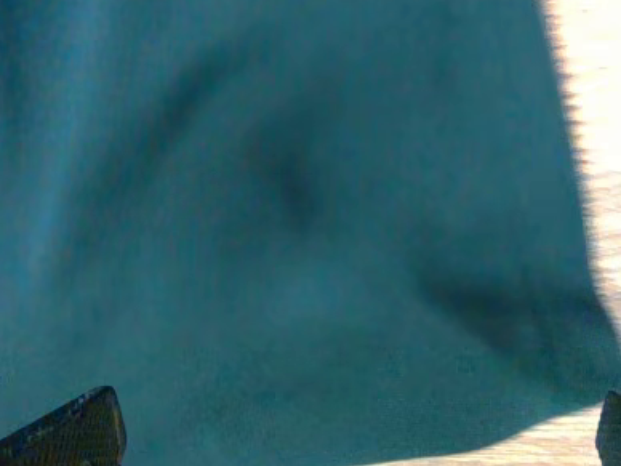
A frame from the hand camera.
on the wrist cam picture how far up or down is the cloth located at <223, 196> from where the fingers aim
Up: 0.006 m
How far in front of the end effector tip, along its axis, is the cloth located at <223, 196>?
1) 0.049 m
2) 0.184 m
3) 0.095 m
3
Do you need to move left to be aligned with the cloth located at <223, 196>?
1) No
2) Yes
2
